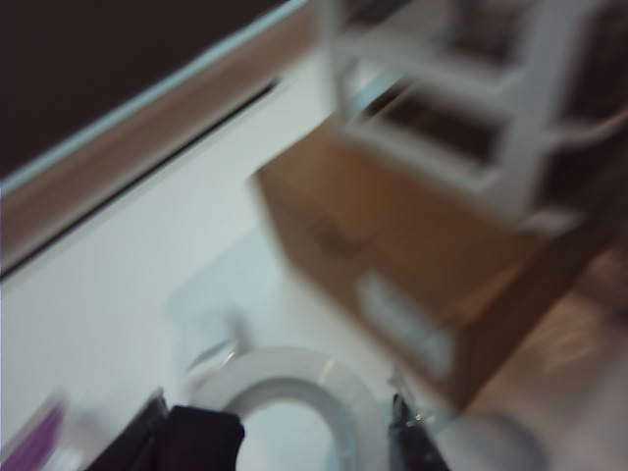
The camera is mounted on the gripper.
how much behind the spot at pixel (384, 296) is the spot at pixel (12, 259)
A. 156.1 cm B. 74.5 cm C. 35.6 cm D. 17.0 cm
D
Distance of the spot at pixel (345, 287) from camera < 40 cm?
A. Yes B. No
A
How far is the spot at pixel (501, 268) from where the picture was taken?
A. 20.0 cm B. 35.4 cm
A
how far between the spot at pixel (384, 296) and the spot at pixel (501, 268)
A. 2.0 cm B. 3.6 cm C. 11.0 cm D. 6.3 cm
D
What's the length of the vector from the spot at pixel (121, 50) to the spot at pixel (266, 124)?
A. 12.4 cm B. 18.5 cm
B
